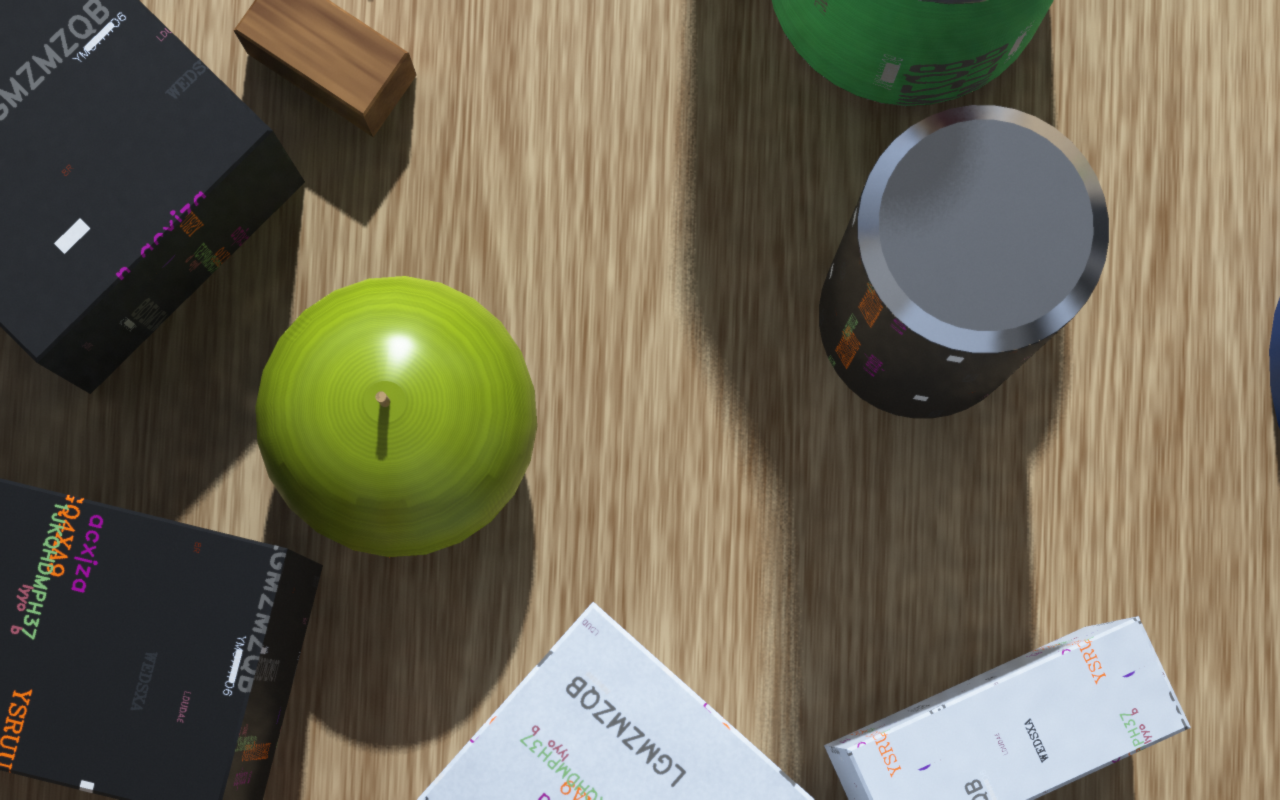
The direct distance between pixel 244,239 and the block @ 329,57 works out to 2.1 in.
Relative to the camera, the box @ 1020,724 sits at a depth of 23.9 in.
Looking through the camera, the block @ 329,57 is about 26.7 in away.
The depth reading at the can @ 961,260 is 22.1 in.
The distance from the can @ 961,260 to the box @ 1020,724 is 4.5 in.
